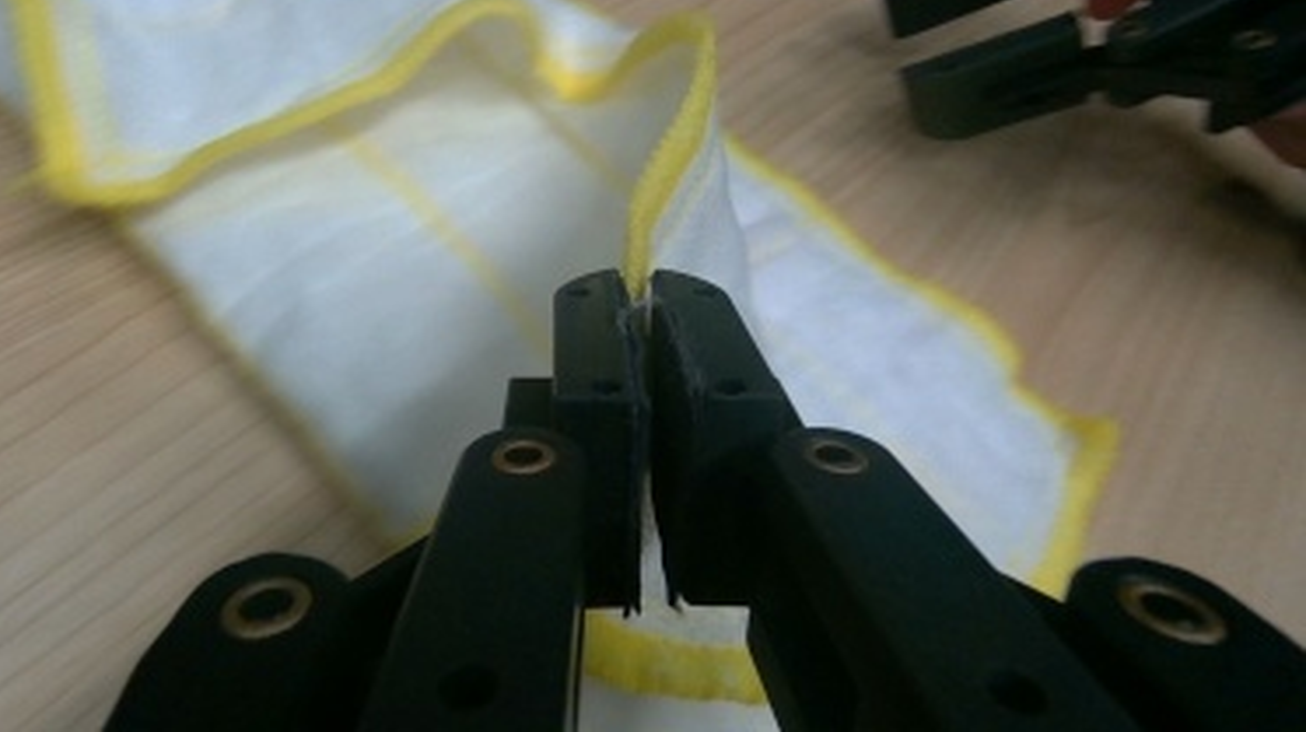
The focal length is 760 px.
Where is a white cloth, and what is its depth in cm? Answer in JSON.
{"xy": [400, 208], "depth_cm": 16.2}
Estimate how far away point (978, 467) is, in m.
0.164
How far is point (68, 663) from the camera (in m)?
0.112
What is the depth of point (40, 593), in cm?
11.6
